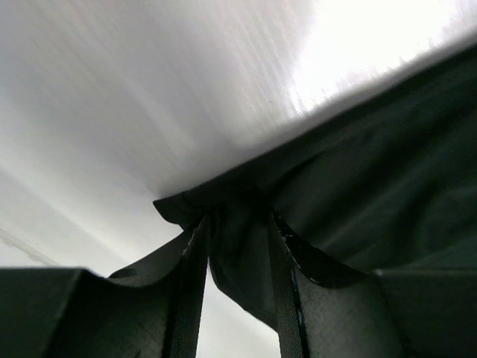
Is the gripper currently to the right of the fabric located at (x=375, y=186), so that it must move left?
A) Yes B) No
B) No
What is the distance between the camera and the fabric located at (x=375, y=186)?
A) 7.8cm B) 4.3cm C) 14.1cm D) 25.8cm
C) 14.1cm
